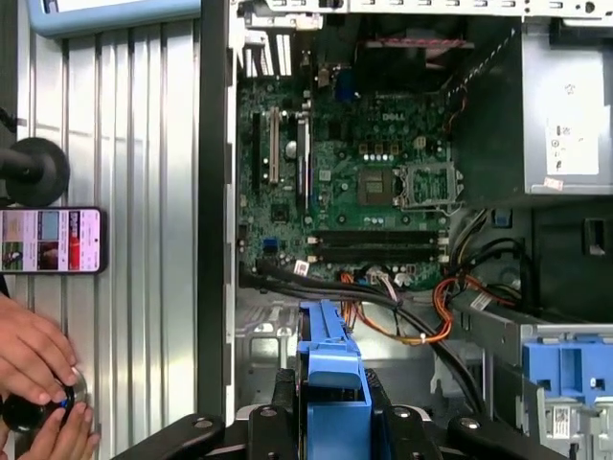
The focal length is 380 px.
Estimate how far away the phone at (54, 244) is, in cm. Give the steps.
Physical span ≈ 7.6 cm
Opposite edges: (54, 207), (54, 272)
Span in pixels = 272 - 207 = 65 px
Distance from the camera = focal length × physical span / span in pixels = 380 × 7.6 / 65 = 44.4 cm
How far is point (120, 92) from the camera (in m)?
0.456
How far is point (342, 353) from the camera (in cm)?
13.6
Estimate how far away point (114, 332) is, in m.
0.451
